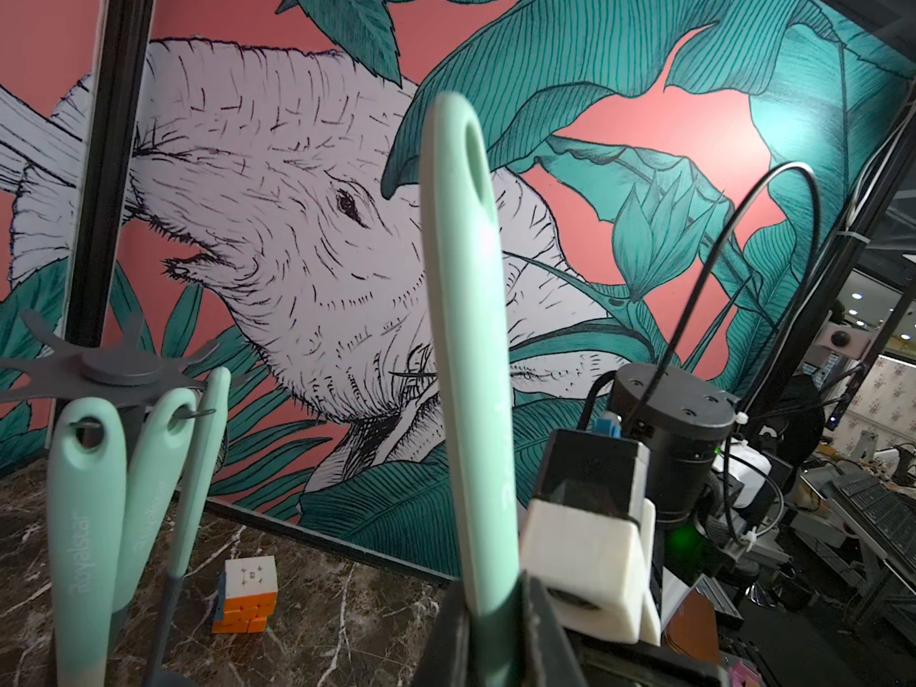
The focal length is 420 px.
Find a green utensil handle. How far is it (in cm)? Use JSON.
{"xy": [461, 235], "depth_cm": 6.0}
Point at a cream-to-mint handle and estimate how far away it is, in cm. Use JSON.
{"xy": [84, 507], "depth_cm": 15.3}
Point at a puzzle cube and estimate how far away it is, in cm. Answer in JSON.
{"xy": [247, 593], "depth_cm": 49.2}
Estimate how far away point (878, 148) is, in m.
0.614
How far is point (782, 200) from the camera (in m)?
0.628
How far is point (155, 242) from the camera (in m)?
0.625
